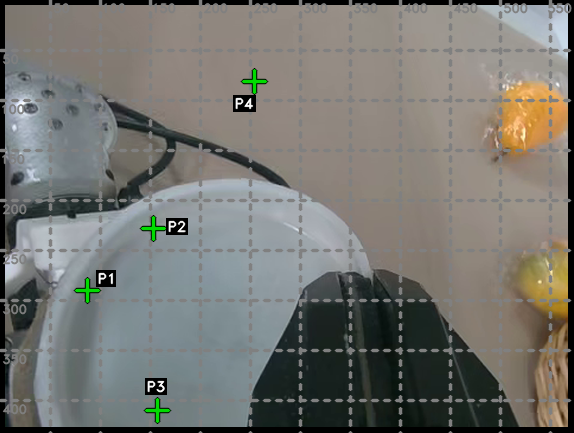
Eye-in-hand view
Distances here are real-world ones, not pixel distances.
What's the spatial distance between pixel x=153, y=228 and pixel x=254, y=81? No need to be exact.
Roughly 302 mm
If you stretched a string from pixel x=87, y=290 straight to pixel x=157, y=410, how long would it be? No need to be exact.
Roughly 28 mm
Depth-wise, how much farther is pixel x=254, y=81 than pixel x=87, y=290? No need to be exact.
Roughly 290 mm
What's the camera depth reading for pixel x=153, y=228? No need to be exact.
Roughly 102 mm
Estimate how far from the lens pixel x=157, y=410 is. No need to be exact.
Roughly 93 mm
